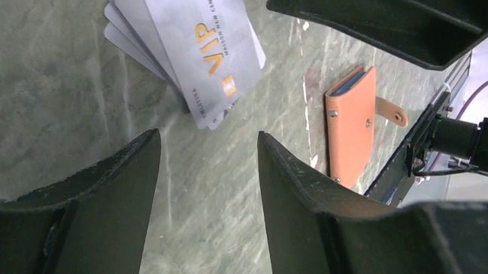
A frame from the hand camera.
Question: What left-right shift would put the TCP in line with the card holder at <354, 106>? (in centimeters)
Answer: About 12.4 centimeters to the right.

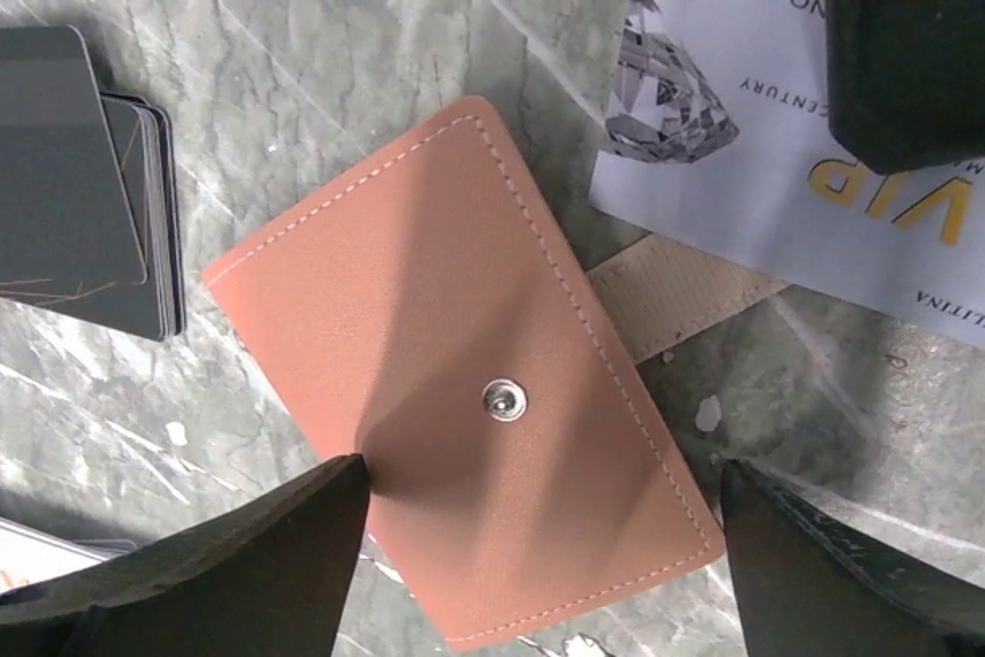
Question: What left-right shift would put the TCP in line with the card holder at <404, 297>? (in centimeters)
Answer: About 2.6 centimeters to the left.

